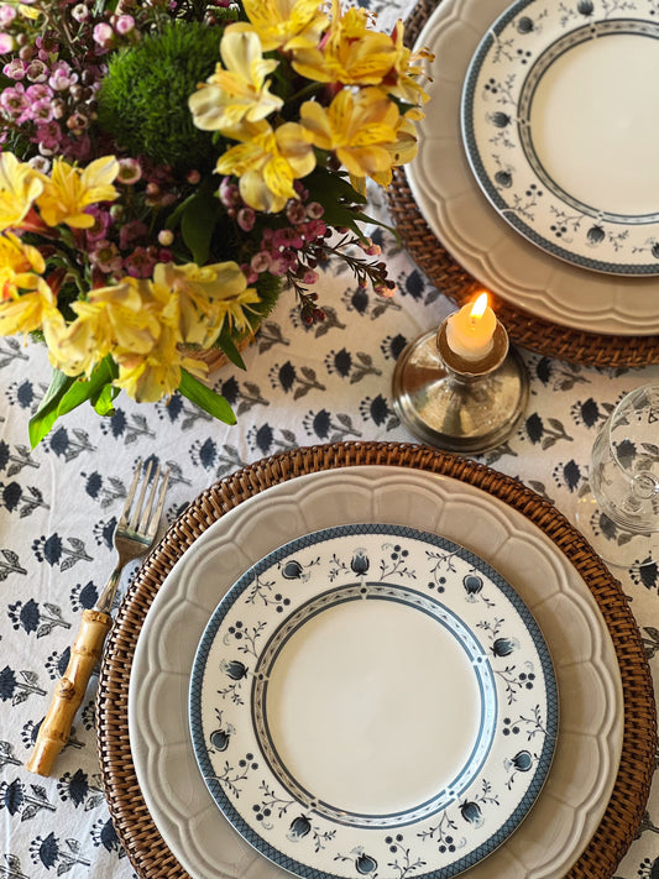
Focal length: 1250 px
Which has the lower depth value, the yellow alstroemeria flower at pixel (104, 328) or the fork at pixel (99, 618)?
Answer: The yellow alstroemeria flower
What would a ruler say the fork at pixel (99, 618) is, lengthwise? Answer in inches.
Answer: 7.8 inches
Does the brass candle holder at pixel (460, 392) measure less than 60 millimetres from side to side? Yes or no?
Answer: No
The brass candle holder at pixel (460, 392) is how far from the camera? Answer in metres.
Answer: 0.780 metres
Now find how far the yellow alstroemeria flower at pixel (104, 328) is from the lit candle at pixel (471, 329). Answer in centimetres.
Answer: 25.0 centimetres
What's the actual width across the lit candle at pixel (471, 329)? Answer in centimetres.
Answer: 2.7 centimetres
